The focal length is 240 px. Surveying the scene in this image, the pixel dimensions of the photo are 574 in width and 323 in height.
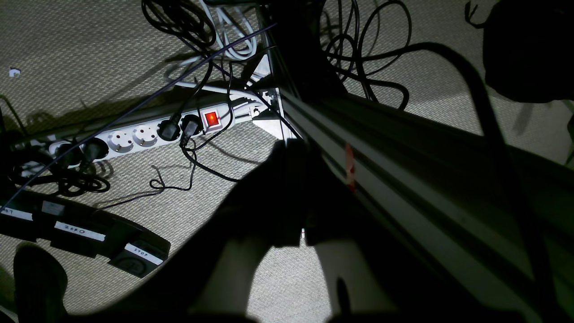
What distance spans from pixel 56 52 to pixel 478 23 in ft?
3.212

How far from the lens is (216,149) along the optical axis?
629 millimetres

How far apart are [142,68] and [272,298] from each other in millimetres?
824

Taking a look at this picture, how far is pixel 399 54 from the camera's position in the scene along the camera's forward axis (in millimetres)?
635

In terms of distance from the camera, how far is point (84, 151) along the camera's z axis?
0.465m

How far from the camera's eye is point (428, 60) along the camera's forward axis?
2.184ft

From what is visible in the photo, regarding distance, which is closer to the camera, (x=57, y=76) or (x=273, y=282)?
(x=57, y=76)

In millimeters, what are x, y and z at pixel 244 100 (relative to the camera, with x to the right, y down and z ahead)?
(-103, -138, 530)

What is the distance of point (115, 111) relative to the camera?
52.5 cm

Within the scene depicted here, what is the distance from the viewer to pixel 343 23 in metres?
0.574

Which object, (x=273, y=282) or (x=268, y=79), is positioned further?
(x=273, y=282)

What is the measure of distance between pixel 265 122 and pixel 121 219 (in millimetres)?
453

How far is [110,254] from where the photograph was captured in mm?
618

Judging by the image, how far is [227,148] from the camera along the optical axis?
635mm

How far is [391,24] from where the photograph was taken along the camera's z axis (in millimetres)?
597

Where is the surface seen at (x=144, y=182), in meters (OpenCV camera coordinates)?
(-0.373, 0.046, 0.615)

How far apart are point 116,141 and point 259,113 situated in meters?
0.294

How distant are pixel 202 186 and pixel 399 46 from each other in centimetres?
63.4

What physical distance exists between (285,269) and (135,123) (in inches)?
25.21

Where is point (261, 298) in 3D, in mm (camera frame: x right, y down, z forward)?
(-111, 487, 877)
